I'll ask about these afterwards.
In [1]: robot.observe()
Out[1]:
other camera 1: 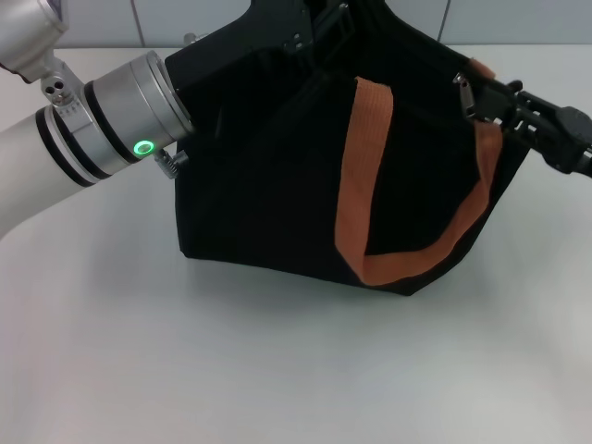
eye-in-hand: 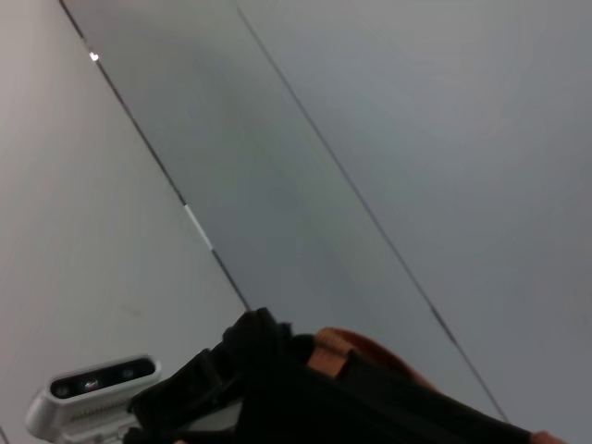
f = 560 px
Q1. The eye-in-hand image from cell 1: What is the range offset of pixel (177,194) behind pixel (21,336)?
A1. roughly 187 mm

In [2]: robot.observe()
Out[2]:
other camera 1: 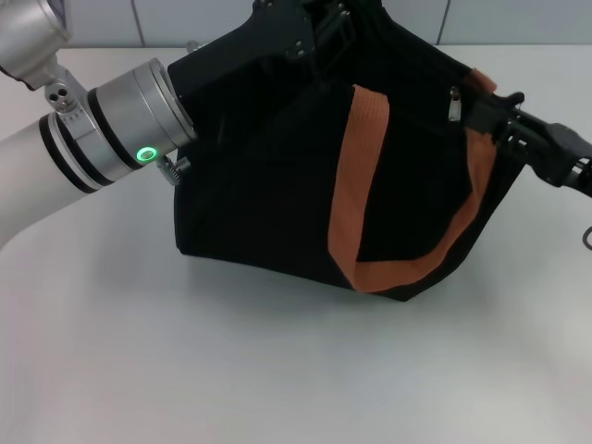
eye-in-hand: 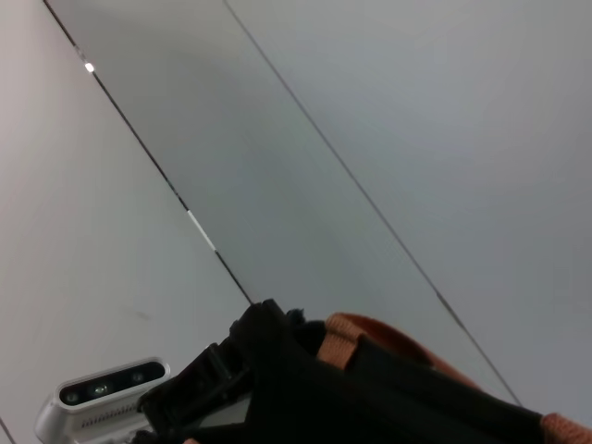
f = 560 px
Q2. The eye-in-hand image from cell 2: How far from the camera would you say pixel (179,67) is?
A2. roughly 849 mm

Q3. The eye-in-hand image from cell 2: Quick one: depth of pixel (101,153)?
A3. roughly 1008 mm

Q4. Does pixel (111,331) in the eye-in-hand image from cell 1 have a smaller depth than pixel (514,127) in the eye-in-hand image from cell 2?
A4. no

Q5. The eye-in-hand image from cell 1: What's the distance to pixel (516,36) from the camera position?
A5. roughly 451 mm

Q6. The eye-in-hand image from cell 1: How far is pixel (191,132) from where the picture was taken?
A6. roughly 910 mm

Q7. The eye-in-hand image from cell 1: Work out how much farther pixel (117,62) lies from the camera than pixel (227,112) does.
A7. roughly 206 mm

